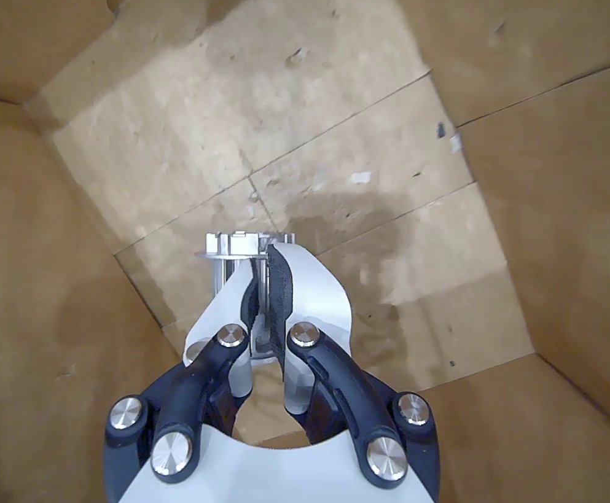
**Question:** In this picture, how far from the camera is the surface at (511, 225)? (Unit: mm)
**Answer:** Maybe 150 mm.

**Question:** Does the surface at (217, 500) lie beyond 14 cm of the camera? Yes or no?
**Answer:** no

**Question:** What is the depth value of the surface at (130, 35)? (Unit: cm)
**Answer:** It's roughly 16.1 cm from the lens.

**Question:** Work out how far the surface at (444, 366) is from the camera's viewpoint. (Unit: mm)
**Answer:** The surface at (444, 366) sits about 195 mm away.

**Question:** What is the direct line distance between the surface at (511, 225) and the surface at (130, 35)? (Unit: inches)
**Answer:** Roughly 9.1 in in a straight line.

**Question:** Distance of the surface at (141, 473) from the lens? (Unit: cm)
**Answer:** 6.8 cm or so.

